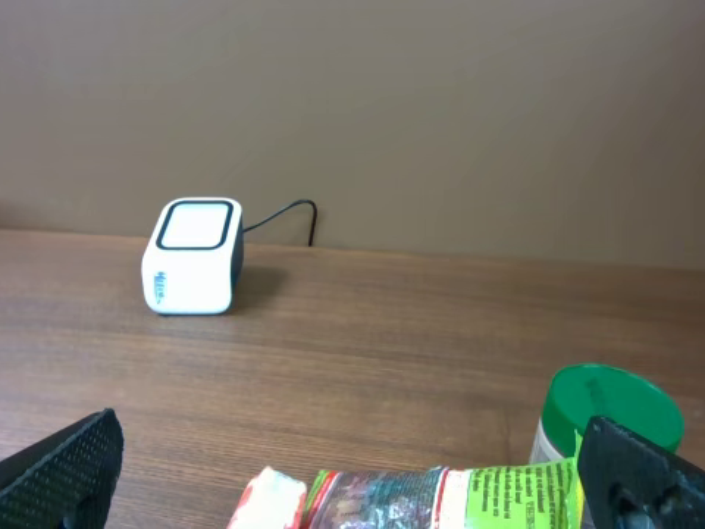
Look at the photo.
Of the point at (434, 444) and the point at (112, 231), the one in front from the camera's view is the point at (434, 444).
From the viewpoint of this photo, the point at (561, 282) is 56.5 cm away.
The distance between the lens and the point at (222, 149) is 61.0 cm.
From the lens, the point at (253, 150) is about 60.6 cm away.
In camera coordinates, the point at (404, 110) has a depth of 56.0 cm.
